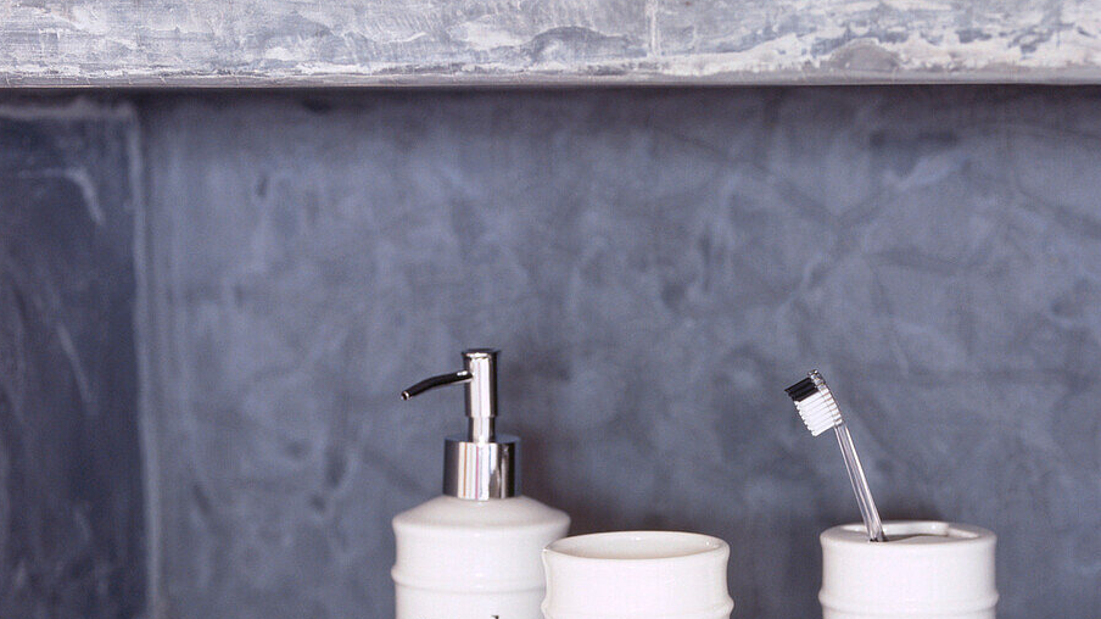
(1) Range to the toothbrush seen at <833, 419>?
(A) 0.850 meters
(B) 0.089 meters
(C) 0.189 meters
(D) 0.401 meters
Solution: (A) 0.850 meters
